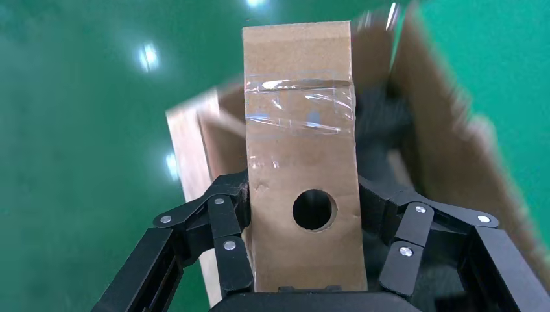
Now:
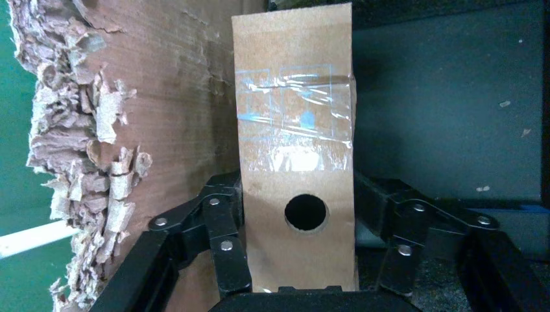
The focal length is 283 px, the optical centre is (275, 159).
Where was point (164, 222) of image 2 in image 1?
on the gripper
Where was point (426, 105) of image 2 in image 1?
hidden
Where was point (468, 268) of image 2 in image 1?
on the gripper
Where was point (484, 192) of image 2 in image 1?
hidden
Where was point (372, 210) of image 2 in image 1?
on the gripper
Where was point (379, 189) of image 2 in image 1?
on the gripper
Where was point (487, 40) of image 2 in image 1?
[363, 164]
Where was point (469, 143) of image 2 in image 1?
hidden
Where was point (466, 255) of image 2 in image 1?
on the gripper
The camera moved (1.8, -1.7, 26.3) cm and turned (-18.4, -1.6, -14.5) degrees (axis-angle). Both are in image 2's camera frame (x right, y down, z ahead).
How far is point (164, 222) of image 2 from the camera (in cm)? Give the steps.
Match in image 1: it moves with the camera, so can't triangulate
Estimated depth ~ 11.0 cm
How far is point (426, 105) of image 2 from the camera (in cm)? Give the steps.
Match in image 1: hidden, so can't triangulate
Estimated depth ~ 23.5 cm
